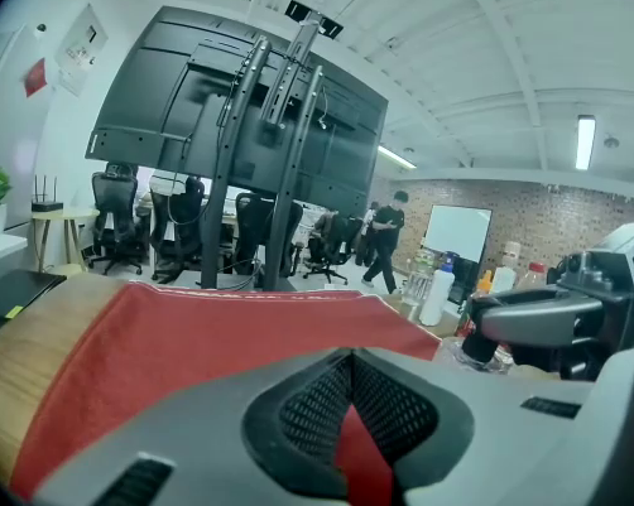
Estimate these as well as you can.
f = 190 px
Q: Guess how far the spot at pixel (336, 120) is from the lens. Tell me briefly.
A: 697 mm or so.
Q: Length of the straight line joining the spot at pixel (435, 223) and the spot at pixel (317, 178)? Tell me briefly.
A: 3622 mm
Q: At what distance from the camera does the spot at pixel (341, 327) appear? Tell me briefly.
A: The spot at pixel (341, 327) sits about 380 mm away.
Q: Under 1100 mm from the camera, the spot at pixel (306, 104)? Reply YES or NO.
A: YES
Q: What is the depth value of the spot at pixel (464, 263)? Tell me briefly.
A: 2845 mm.
